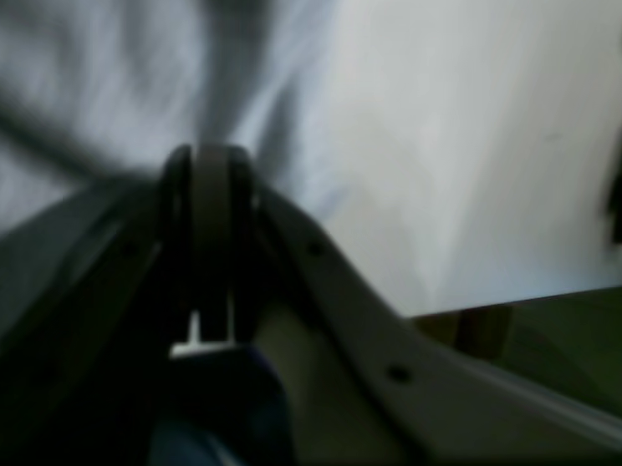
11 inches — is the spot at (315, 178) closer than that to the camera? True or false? true
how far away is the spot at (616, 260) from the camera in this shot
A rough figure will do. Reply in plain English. From the look of it, the spot at (616, 260) is 27 inches from the camera.
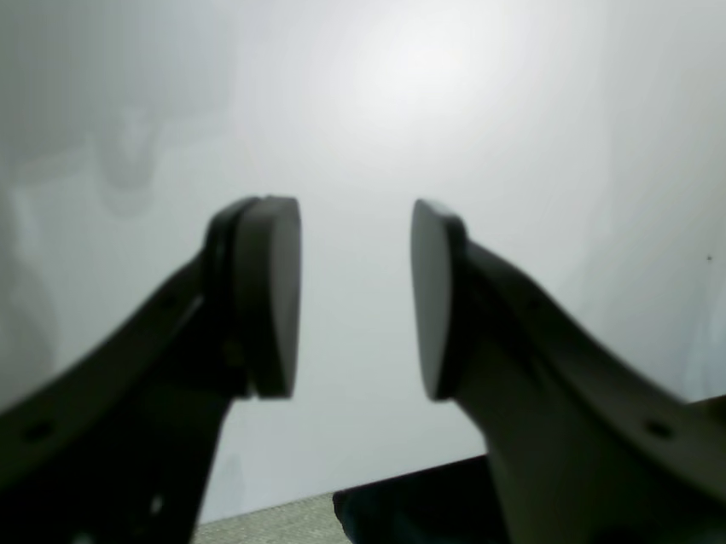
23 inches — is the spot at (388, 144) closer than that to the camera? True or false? true
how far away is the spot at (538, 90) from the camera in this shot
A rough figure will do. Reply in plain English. From the look of it, the spot at (538, 90) is 12 inches from the camera.
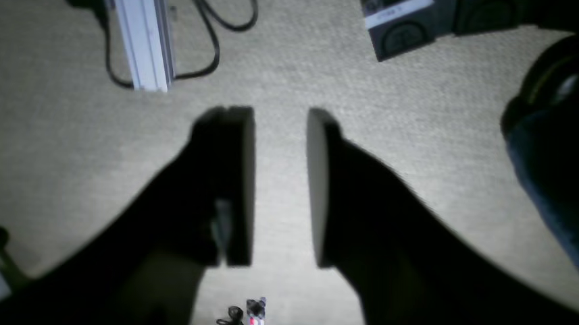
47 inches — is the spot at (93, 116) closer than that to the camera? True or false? true
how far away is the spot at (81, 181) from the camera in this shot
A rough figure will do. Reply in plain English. From the look of it, the spot at (81, 181) is 36 inches from the camera.
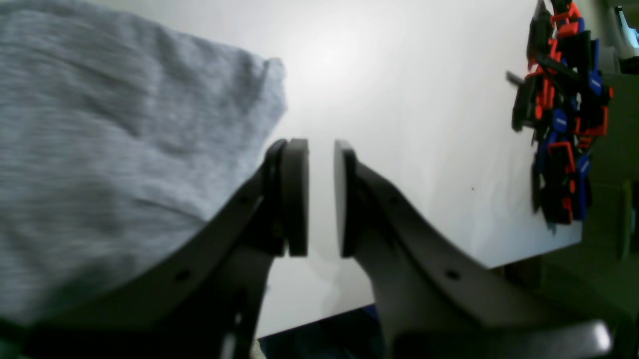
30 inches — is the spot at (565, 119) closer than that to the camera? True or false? true
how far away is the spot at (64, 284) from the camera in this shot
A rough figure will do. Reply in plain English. From the look of it, the spot at (64, 284) is 5 inches from the camera.
